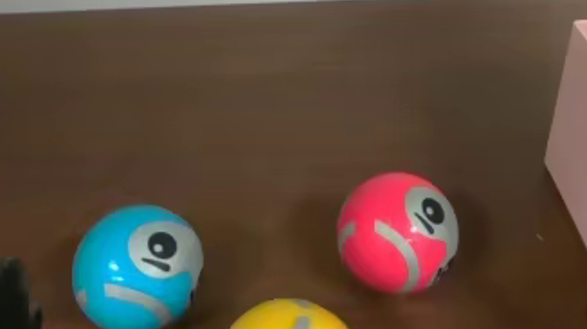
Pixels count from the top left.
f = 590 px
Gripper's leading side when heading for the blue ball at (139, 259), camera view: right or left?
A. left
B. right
A
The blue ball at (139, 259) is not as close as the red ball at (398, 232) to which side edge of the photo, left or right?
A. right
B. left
A
